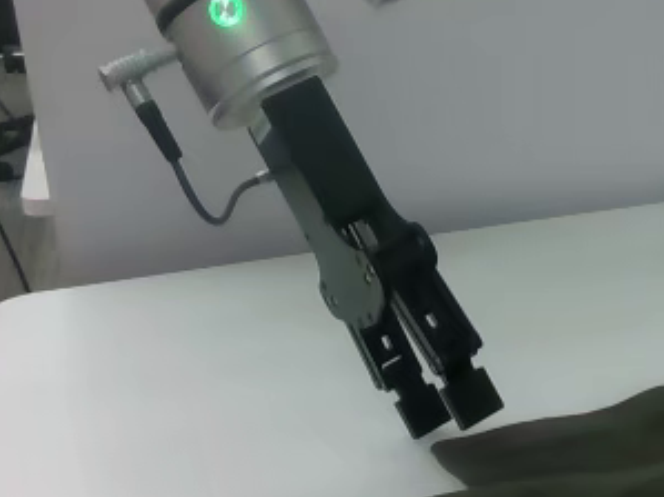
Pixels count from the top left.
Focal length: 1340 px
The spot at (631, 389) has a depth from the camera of 60.6 centimeters.
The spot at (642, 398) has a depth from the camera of 59.1 centimeters.
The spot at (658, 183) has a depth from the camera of 88.6 centimeters.
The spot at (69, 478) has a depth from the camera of 59.4 centimeters.
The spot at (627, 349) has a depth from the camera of 64.9 centimeters.
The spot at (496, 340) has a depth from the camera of 67.8 centimeters.
